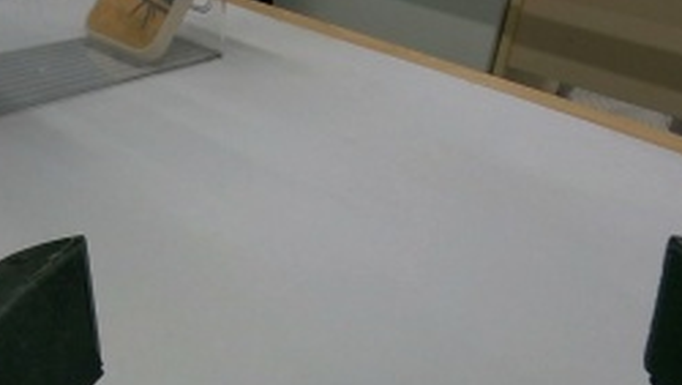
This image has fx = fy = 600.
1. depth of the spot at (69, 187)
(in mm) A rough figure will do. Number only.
282
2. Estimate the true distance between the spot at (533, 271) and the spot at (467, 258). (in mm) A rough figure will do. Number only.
29
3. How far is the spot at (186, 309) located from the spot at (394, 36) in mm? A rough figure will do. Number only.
1536
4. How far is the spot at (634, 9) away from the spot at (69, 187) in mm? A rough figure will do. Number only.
1366
